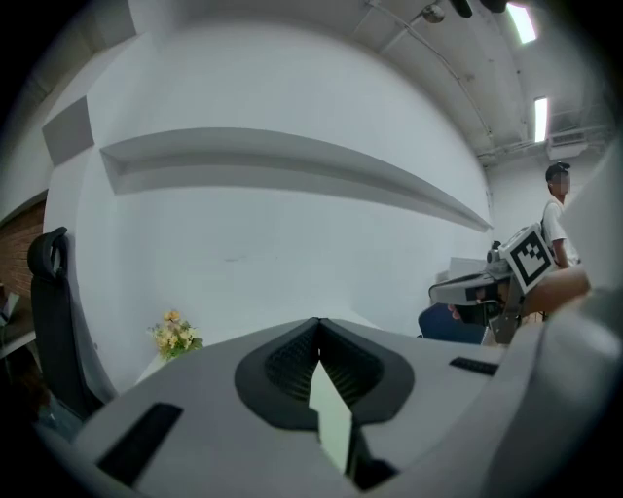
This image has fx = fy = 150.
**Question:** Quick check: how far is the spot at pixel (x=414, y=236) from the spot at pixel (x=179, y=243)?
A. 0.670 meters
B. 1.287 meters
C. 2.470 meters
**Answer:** B.

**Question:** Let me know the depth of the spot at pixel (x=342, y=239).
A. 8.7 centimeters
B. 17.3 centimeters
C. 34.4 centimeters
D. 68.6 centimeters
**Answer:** D.

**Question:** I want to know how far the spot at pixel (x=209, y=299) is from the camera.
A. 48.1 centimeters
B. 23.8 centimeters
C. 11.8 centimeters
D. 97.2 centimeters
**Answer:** A.

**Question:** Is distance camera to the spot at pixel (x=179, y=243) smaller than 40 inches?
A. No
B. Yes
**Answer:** B.

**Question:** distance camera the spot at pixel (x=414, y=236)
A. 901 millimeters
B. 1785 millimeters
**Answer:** A.

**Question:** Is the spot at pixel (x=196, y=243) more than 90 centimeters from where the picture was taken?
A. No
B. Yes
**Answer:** A.

